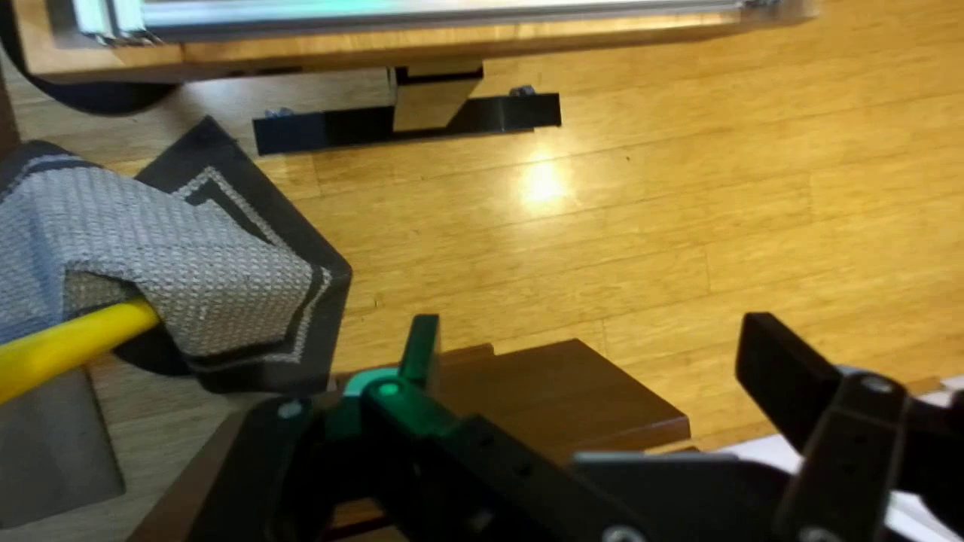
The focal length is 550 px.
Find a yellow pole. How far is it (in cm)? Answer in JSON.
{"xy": [74, 342], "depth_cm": 76.4}
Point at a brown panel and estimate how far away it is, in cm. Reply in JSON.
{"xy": [550, 399], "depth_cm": 42.3}
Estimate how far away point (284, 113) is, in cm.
115.4
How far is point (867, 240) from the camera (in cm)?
150.7
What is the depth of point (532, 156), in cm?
131.3
